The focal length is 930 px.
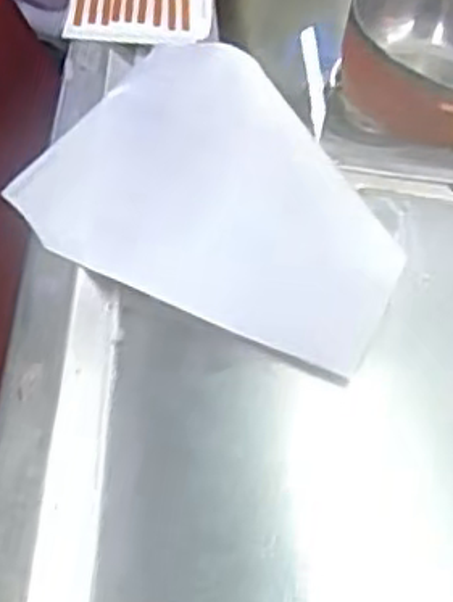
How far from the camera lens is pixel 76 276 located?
1.425 feet

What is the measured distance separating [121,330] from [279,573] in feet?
0.444

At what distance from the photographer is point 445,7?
67.5 centimetres

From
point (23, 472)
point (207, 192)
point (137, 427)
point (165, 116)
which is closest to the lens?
point (23, 472)

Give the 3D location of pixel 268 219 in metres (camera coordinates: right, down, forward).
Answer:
(0.021, -0.040, 0.467)

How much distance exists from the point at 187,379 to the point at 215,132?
0.550 ft

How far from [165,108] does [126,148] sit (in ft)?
0.142

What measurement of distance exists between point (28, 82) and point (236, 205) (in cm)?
42.2

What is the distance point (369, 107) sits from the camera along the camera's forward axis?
61.3 cm

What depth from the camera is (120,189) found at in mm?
485

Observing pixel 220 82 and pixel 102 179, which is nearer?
pixel 102 179

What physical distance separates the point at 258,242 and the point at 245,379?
3.06 inches

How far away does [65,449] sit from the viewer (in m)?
0.366

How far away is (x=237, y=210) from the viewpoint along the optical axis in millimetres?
473

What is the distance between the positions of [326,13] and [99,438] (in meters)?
0.533

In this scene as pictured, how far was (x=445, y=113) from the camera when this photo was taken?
0.591 meters

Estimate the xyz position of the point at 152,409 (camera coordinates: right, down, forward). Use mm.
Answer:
(-32, 46, 395)

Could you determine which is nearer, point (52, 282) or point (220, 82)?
point (52, 282)

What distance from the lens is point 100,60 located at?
0.562m

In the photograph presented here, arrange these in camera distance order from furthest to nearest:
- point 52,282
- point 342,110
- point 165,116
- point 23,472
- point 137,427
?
point 342,110 → point 165,116 → point 52,282 → point 137,427 → point 23,472

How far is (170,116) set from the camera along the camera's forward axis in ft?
1.751

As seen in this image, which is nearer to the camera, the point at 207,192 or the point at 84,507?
the point at 84,507

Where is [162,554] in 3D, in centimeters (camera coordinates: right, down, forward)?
(-2.4, 9.5, 34.4)
